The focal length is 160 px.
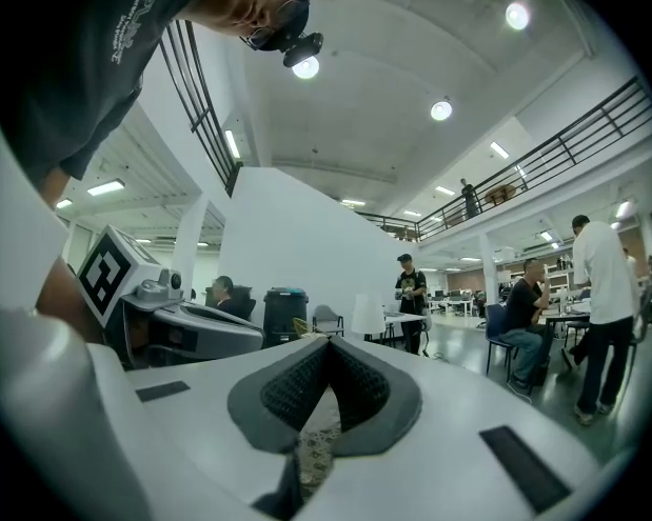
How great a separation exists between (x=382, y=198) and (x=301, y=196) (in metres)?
5.866

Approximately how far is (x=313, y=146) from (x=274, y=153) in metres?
1.545

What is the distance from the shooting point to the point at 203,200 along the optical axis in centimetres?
196.5

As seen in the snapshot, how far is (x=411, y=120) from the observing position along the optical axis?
3559 millimetres

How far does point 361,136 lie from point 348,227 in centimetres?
380.8

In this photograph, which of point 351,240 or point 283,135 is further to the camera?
point 283,135

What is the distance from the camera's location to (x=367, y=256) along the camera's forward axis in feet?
10.514

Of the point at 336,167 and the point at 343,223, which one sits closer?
the point at 343,223

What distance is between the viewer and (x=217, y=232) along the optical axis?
3.885m

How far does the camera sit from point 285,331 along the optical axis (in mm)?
1930

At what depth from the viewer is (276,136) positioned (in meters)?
4.584

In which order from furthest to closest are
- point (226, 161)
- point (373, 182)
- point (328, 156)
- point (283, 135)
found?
point (373, 182) > point (328, 156) > point (283, 135) > point (226, 161)

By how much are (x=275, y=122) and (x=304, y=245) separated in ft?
14.714

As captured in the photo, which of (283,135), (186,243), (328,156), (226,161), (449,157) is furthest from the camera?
(328,156)

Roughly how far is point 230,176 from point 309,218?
203.5 cm

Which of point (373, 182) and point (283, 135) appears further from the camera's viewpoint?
point (373, 182)

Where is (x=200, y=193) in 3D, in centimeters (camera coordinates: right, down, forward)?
(-185.3, -98.8, 190.4)

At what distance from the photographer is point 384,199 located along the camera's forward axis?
24.421ft

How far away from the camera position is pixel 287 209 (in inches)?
118.70

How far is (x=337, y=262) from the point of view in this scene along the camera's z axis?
9.968 feet

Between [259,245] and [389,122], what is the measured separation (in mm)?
5221

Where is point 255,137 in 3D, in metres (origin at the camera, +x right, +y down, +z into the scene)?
(-1.931, -3.337, 3.490)

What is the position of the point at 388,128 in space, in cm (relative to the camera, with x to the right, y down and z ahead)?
(198.5, -424.5, 405.8)
